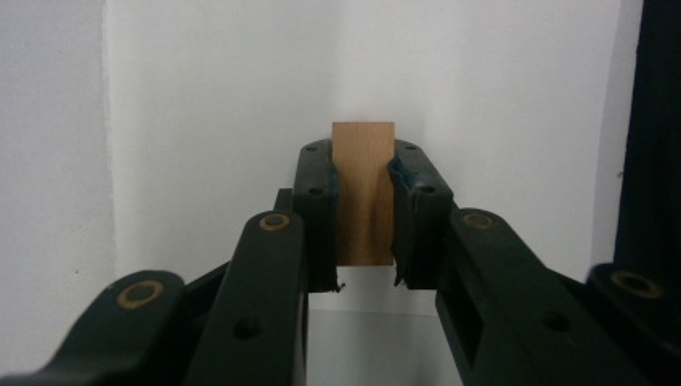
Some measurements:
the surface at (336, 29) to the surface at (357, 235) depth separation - 2.1 centimetres
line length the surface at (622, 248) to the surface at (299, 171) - 10.4 centimetres
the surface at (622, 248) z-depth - 10.7 centimetres
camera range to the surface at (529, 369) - 4.2 centimetres
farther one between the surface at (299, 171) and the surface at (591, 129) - The surface at (591, 129)
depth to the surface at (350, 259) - 8.3 centimetres
